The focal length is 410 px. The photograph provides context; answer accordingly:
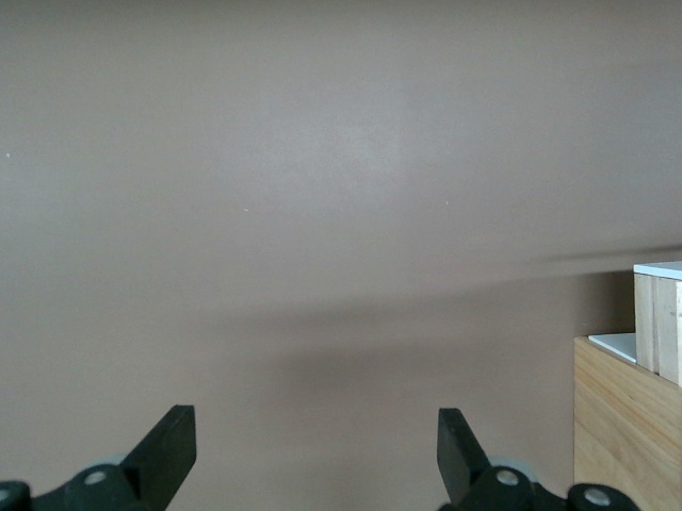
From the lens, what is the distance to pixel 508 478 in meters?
0.102

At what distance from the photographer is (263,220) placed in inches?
22.63

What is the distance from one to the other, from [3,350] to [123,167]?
32.5 cm

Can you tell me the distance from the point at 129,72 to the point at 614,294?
0.740m

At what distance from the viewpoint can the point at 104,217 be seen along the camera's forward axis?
1.893 feet

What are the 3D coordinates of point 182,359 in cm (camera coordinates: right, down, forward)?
(-23.5, 14.4, 59.8)

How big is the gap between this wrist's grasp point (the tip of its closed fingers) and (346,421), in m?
0.473

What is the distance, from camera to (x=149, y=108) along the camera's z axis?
560 mm

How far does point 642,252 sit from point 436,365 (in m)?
0.329

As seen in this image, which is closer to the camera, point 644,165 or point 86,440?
point 644,165

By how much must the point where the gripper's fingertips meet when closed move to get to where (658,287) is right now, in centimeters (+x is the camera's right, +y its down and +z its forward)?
(34.3, -3.3, 26.9)

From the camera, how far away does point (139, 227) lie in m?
0.578

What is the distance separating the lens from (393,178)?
1.858ft

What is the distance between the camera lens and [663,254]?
1.882 feet

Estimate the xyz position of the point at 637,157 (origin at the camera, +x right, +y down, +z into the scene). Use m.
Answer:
(0.402, -0.141, 0.560)

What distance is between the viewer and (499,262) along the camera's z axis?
0.577m

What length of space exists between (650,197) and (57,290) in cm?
84.7

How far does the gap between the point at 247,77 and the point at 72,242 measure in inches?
13.33

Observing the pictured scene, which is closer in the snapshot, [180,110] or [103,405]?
[180,110]

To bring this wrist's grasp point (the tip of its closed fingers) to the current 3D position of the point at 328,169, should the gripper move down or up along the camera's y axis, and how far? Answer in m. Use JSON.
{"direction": "up", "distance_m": 0.186}

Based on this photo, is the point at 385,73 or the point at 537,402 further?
the point at 537,402

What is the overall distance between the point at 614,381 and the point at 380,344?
294 mm

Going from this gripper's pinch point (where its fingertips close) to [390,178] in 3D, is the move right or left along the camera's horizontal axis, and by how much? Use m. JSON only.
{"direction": "right", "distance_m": 0.074}

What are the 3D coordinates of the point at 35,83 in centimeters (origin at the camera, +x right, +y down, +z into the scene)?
(-42.1, -24.1, 55.9)

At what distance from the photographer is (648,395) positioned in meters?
0.444
